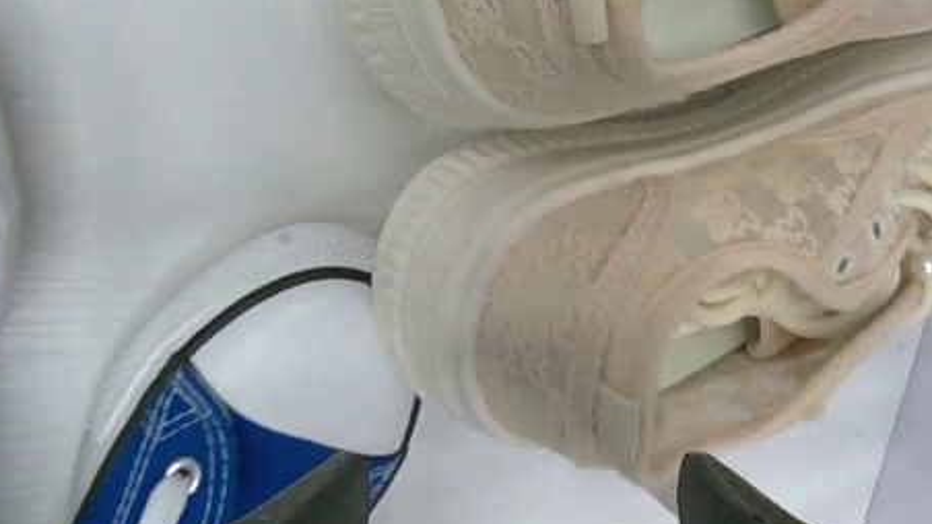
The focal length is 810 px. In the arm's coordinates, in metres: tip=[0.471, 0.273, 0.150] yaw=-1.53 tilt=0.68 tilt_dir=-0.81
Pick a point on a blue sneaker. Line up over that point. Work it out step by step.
Blue sneaker: at (260, 376)
Going straight down, the gripper lands at: (350, 309)
Offset right in the image ≈ -0.026 m
Offset up in the image ≈ -0.014 m
Image right, in the arm's axes = (cos(yaw), sin(yaw)) = (cos(-1.53), sin(-1.53)) = (0.041, -0.999)
Image up, in the arm's axes = (-sin(yaw), cos(yaw)) = (0.999, 0.041)
Move = offset right · image right + offset up · image up = -0.026 · (0.041, -0.999) + (-0.014) · (0.999, 0.041) = (-0.015, 0.025) m
Target = tip + move = (0.471, 0.273) + (-0.015, 0.025) = (0.456, 0.298) m
Distance to move = √((-0.015)² + 0.025²) = 0.029 m
Lined up before moving (within 0.02 m)? 0.029 ≥ 0.02, so no
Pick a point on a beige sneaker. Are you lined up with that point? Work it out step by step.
Beige sneaker: at (621, 293)
Going straight down, the gripper lands at: (350, 309)
Offset right in the image ≈ 0.040 m
Offset up in the image ≈ 0.019 m
Image right, in the arm's axes = (cos(yaw), sin(yaw)) = (cos(-1.53), sin(-1.53)) = (0.041, -0.999)
Image up, in the arm's axes = (-sin(yaw), cos(yaw)) = (0.999, 0.041)
Move = offset right · image right + offset up · image up = 0.040 · (0.041, -0.999) + 0.019 · (0.999, 0.041) = (0.021, -0.039) m
Target = tip + move = (0.471, 0.273) + (0.021, -0.039) = (0.492, 0.234) m
Distance to move = √(0.021² + (-0.039)²) = 0.044 m
Lined up (within 0.02 m)? 0.044 ≥ 0.02, so no
